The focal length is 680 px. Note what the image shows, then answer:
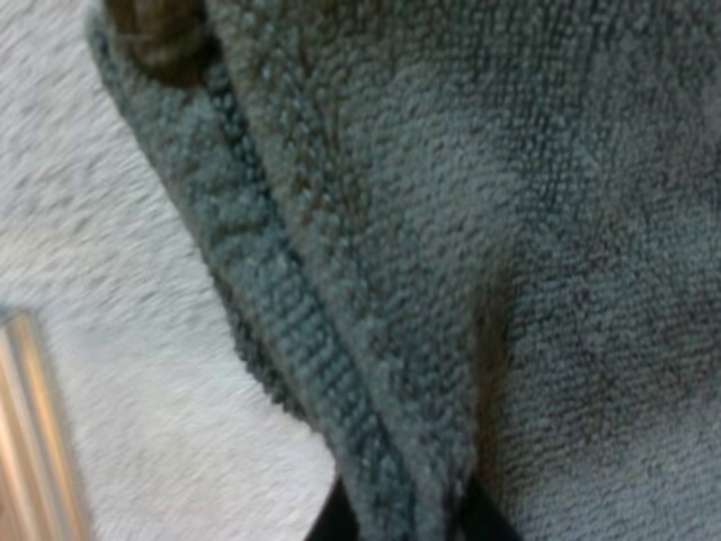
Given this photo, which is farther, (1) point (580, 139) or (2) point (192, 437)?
(2) point (192, 437)

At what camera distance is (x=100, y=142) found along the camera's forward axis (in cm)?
16.2

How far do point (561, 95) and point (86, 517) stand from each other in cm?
17.8

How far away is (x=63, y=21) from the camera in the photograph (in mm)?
153

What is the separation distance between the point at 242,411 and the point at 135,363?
0.031m

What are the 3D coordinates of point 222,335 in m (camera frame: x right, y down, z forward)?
(-0.040, 0.014, 0.176)

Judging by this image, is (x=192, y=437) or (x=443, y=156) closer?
(x=443, y=156)

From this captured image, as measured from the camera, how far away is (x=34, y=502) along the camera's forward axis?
0.207 metres

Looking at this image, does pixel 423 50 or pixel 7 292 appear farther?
pixel 7 292

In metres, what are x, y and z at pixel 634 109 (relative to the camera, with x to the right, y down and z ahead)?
(0.050, -0.034, 0.135)

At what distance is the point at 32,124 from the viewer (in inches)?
6.43

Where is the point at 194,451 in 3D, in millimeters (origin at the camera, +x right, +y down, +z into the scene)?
(-50, 47, 190)

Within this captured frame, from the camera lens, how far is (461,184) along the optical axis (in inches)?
4.83

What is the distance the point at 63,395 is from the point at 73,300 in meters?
0.030

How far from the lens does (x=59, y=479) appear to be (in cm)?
20.2

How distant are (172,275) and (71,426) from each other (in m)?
0.059

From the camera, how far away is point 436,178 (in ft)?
0.401

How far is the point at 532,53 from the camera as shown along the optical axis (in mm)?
124

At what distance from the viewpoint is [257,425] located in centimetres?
18.4
